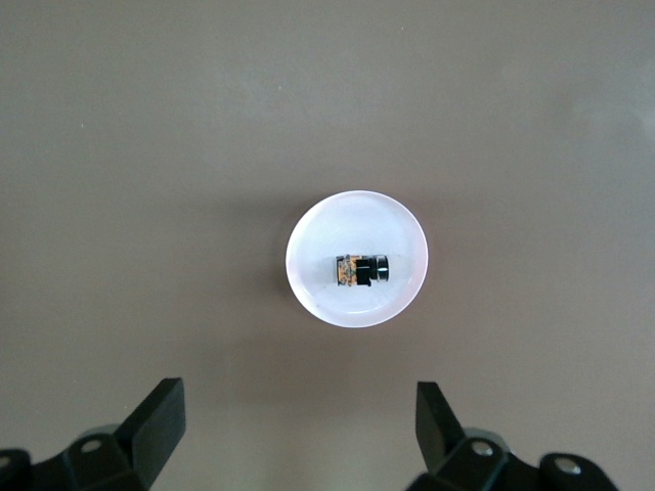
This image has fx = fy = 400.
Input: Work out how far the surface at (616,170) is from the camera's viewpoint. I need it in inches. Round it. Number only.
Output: 21
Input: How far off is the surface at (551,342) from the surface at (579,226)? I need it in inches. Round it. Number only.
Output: 7
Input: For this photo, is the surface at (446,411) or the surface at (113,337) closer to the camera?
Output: surface at (446,411)
